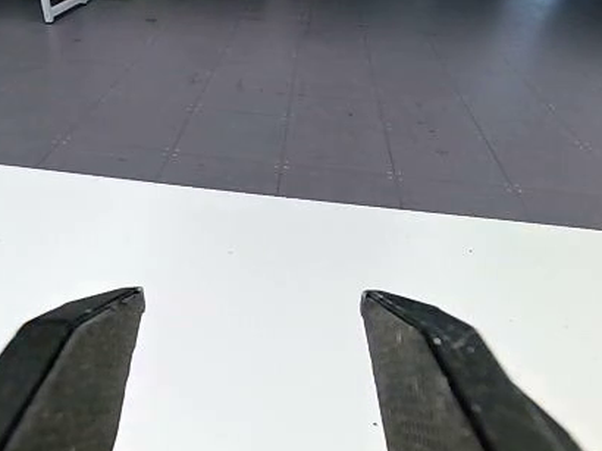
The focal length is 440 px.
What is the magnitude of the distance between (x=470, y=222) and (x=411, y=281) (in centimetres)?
10.7

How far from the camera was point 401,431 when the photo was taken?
0.250 feet

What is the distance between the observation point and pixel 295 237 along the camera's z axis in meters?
0.378

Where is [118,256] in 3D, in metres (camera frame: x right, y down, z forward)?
(-0.143, 0.024, 0.337)

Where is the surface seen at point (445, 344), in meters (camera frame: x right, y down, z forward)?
(0.022, 0.019, 0.070)

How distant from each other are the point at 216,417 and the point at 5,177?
0.322m

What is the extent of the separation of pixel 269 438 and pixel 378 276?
160 mm

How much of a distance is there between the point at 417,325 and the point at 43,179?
42.7cm

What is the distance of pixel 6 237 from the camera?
34.1 centimetres

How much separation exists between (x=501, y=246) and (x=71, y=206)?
0.374 metres

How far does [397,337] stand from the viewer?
0.081 metres

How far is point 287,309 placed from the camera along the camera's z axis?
1.024 feet

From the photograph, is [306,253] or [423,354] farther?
[306,253]

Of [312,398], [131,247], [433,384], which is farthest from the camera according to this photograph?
[131,247]

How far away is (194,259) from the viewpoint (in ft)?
1.124

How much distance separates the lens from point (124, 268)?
1.073 ft

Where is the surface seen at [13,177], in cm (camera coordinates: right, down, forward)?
(-27.0, -4.6, 40.7)

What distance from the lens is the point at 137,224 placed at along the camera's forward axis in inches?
14.60

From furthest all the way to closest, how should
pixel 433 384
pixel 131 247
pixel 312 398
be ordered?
pixel 131 247, pixel 312 398, pixel 433 384

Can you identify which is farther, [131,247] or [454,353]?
[131,247]

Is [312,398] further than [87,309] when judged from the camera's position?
Yes

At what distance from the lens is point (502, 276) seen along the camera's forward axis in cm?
36.5

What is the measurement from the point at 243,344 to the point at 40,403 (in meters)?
0.235
